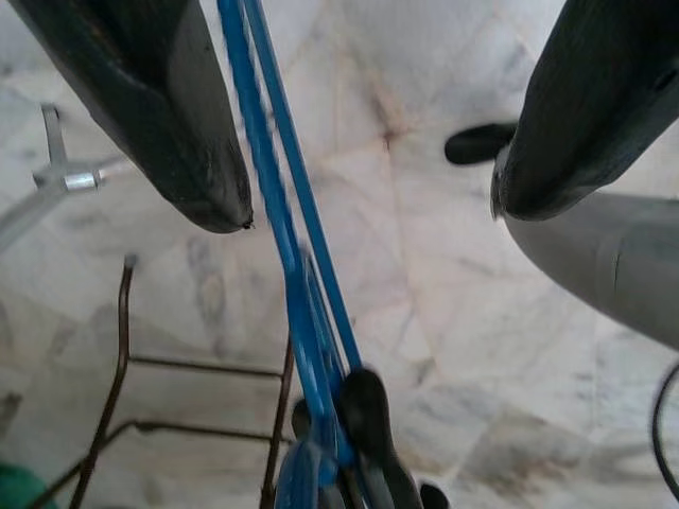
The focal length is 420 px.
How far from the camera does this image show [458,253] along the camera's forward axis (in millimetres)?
880

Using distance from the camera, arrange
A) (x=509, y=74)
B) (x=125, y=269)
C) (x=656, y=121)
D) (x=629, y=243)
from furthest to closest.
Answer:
(x=125, y=269) → (x=509, y=74) → (x=629, y=243) → (x=656, y=121)

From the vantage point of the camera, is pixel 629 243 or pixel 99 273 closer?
pixel 629 243

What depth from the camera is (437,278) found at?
914 millimetres

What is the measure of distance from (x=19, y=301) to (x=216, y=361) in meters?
0.504

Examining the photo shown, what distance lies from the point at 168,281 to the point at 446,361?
69.4 cm

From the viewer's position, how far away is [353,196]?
84.4cm

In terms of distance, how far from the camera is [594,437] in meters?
1.173

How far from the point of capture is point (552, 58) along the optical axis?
7.2 cm

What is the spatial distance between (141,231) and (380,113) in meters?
0.567

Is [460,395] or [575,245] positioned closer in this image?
[575,245]

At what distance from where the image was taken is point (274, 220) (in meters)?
0.111

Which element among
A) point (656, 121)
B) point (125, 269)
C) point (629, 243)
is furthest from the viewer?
point (125, 269)

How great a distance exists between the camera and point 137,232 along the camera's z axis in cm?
92.4

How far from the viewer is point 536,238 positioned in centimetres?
31.3

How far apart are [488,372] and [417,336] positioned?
9.04 inches

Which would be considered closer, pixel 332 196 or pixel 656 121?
pixel 656 121

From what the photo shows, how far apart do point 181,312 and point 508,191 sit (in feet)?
3.358

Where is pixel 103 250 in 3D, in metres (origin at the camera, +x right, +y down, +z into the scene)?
(-0.536, -0.020, 0.951)

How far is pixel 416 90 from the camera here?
72.5 cm

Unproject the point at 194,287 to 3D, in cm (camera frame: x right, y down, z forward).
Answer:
(-33.9, 6.5, 98.2)

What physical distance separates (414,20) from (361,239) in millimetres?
405

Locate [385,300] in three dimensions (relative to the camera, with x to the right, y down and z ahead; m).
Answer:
(0.099, 0.092, 0.953)
